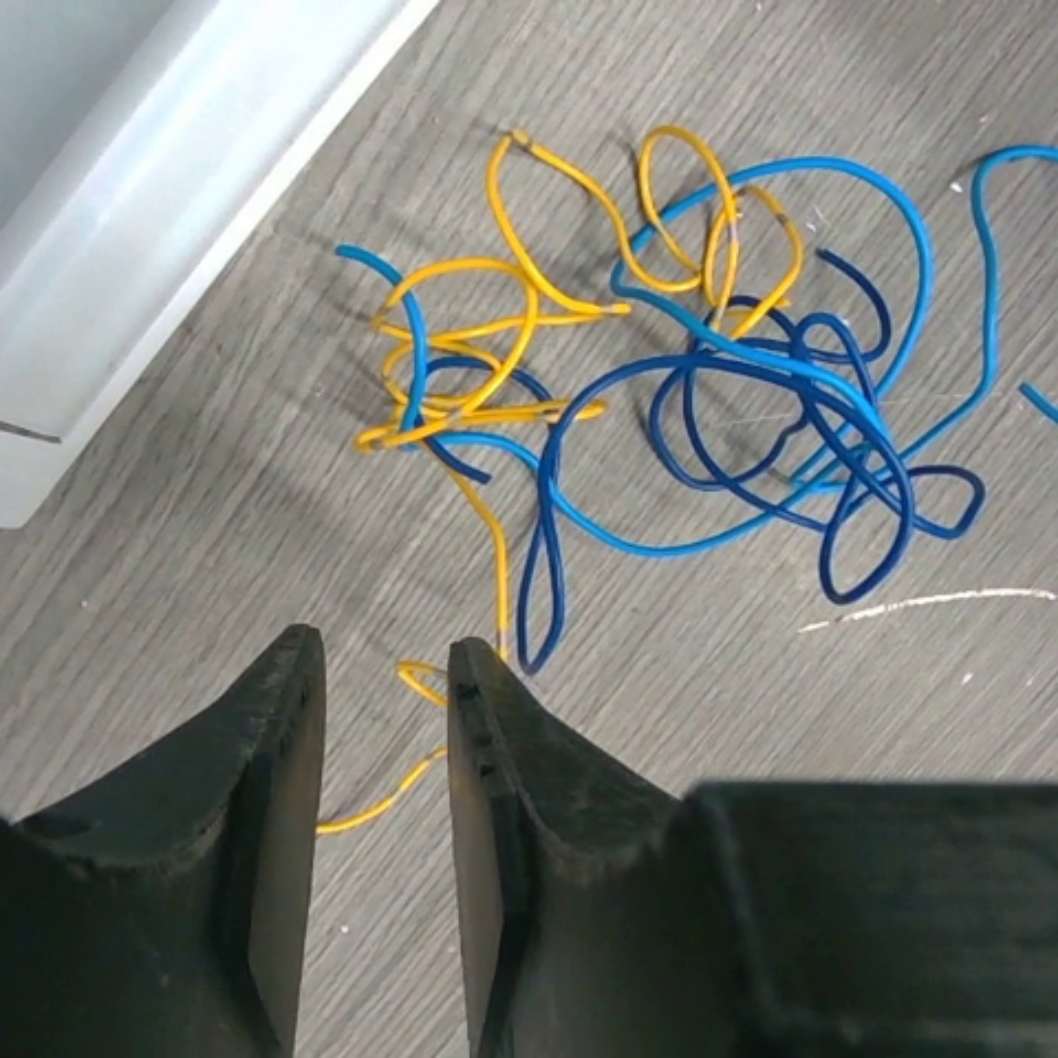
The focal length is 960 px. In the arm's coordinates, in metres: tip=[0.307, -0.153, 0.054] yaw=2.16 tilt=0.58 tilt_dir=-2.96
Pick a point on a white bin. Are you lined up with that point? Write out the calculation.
White bin: pixel (159, 166)
Spot straight below the gripper: (329, 557)
Offset right in the picture ≈ -0.028 m
Offset up in the picture ≈ 0.071 m
Picture right, in the arm's axes = (cos(yaw), sin(yaw)) = (cos(2.16), sin(2.16)) = (-0.556, 0.831)
Picture up, in the arm's axes = (-sin(yaw), cos(yaw)) = (-0.831, -0.556)
Move = offset right × picture right + offset up × picture up = -0.028 × (-0.556, 0.831) + 0.071 × (-0.831, -0.556) = (-0.043, -0.063) m
Target = tip + move = (0.307, -0.153) + (-0.043, -0.063) = (0.264, -0.216) m
Length of the move = √((-0.043)² + (-0.063)²) = 0.076 m
Lined up (within 0.02 m)? 0.076 ≥ 0.02, so no
